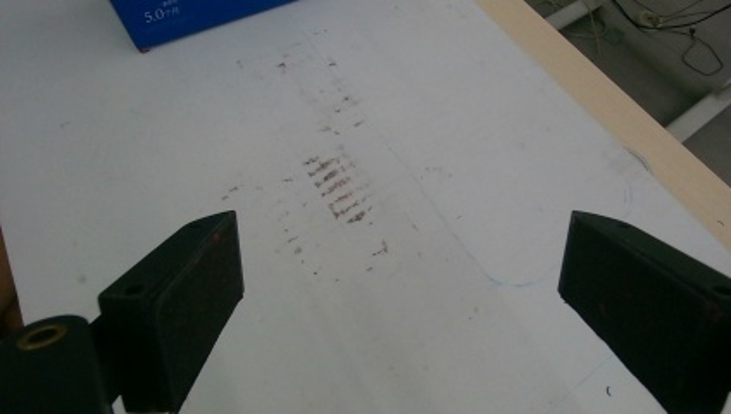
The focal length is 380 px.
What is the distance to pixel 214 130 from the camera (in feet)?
1.097

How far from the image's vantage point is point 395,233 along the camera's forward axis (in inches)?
11.98

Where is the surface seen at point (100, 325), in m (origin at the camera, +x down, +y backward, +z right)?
(0.020, -0.062, -0.044)

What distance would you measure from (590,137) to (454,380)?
0.883ft

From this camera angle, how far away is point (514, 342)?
0.274 metres

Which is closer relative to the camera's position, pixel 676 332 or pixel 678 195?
pixel 676 332

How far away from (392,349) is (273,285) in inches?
3.86

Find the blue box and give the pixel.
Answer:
(188, 18)

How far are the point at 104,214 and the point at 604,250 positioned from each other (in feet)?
1.091

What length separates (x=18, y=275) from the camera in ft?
0.880

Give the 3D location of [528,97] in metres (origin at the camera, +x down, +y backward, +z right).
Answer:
(-0.111, -0.382, 0.167)

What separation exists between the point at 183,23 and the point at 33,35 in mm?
149

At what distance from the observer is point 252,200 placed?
307 millimetres

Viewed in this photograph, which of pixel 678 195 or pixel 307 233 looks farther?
pixel 678 195

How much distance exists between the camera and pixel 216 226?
8.6 cm

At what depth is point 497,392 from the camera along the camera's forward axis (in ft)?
0.849

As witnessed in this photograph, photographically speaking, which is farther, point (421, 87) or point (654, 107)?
point (654, 107)

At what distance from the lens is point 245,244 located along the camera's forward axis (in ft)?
0.954
